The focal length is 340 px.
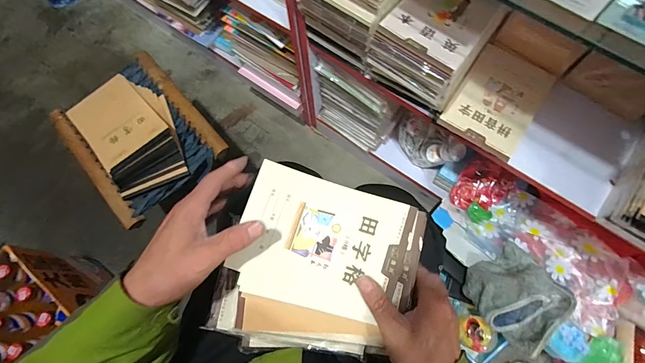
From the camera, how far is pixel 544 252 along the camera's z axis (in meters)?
0.764

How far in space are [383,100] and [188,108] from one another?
0.402m

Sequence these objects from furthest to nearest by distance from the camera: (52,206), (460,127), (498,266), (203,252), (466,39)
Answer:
1. (52,206)
2. (498,266)
3. (460,127)
4. (466,39)
5. (203,252)

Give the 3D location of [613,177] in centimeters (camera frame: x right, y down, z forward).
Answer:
(47.9, -0.6, 56.3)

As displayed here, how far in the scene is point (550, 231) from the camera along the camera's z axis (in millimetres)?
769

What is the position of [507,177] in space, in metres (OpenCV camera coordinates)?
(0.419, -0.009, 0.777)

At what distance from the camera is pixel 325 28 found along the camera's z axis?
0.583 metres

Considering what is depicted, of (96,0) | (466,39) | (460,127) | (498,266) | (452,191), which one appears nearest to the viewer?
(466,39)

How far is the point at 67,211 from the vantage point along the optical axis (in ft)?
3.554

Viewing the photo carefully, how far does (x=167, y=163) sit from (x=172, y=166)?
0.45 inches

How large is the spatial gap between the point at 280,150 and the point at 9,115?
0.871m

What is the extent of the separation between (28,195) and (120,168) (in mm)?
643

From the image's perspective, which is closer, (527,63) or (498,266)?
(527,63)

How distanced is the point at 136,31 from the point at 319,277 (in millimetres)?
1177

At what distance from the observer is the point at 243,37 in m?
0.850

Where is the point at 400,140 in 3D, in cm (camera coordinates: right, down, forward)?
(20.3, -10.7, 89.1)

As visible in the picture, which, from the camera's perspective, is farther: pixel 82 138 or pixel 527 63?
pixel 82 138

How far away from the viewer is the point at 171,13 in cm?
99.9

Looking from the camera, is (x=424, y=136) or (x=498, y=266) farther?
(x=424, y=136)

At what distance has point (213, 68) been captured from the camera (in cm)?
107.3

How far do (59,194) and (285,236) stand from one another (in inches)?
40.21

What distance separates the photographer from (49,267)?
0.720 meters

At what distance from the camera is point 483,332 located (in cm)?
77.7
